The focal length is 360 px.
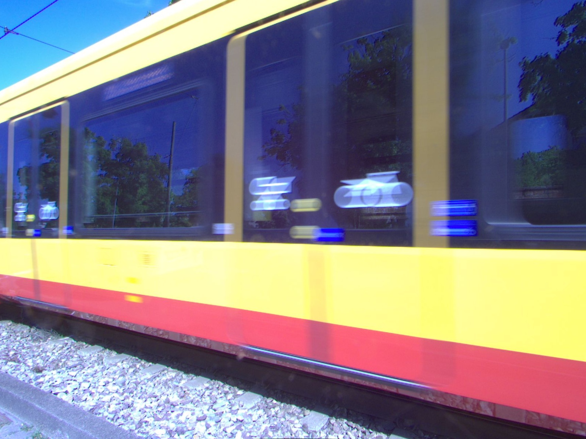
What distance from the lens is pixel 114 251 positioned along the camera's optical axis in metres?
3.64

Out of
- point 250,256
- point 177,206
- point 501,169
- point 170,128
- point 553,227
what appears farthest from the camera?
point 170,128

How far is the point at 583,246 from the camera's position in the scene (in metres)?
1.76

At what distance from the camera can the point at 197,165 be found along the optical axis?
119 inches

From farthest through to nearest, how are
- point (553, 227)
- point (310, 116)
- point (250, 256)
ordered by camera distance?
point (250, 256), point (310, 116), point (553, 227)

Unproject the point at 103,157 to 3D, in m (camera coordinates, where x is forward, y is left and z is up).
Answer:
(7.52, 3.95, 1.24)

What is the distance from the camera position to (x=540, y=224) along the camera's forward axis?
5.97 feet

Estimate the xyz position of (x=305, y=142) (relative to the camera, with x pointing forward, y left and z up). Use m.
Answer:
(2.46, -0.08, 0.51)

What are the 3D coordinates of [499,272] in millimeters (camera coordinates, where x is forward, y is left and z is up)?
(2002, -1155, -285)

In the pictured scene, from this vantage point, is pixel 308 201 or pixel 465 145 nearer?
pixel 465 145

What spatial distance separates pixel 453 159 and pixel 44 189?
4999mm

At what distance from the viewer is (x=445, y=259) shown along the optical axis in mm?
1946

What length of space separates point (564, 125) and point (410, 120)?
30.2 inches

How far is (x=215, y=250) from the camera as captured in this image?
287 cm

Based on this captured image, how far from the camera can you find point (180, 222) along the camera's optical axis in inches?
122

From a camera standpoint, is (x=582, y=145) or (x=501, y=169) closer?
(x=582, y=145)

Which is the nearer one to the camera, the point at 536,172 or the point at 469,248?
the point at 536,172

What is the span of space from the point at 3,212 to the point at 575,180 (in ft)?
20.4

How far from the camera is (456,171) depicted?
6.99 feet

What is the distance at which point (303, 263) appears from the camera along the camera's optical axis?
246 cm

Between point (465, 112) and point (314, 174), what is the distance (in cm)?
98

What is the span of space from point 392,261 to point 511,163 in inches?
32.1

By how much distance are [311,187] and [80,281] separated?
3111 mm
